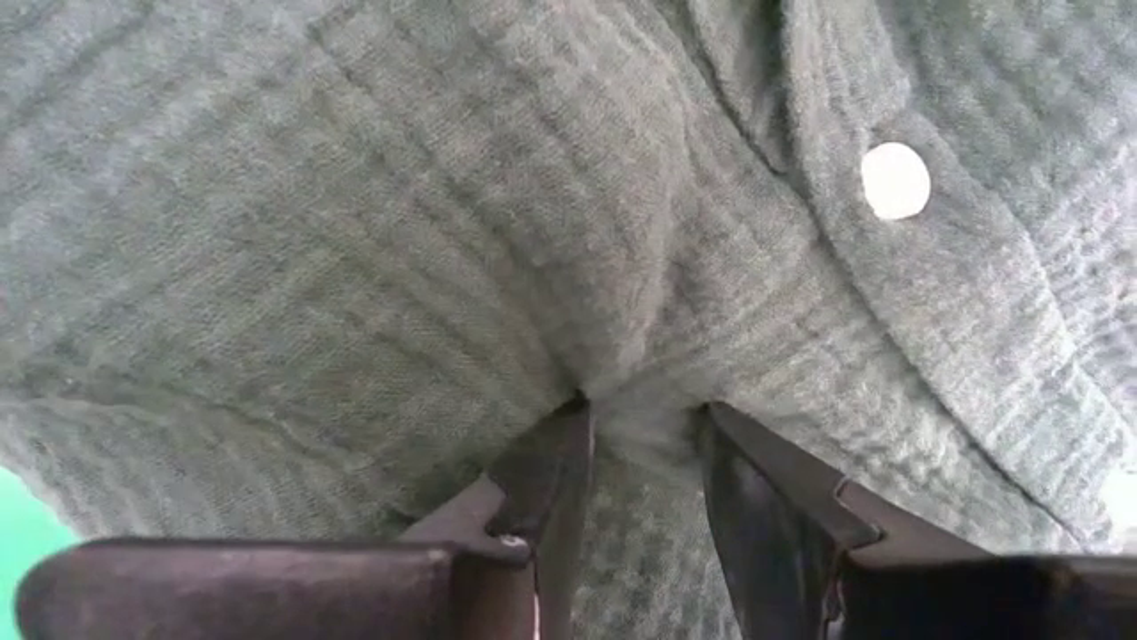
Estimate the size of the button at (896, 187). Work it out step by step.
Physical size ≈ 1.4 cm
Opposite edges: (896, 143), (896, 219)
Size in pixels = 219 - 143 = 76 px
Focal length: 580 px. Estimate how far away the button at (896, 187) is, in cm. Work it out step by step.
Depth = focal length * physical size / size in pixels = 580 * 1.4 / 76 = 10.7 cm
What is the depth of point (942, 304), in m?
0.113
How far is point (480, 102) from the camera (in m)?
0.081
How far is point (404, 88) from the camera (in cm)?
8.0
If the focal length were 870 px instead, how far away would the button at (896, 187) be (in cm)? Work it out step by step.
Depth = focal length * physical size / size in pixels = 870 * 1.4 / 76 = 16.0 cm
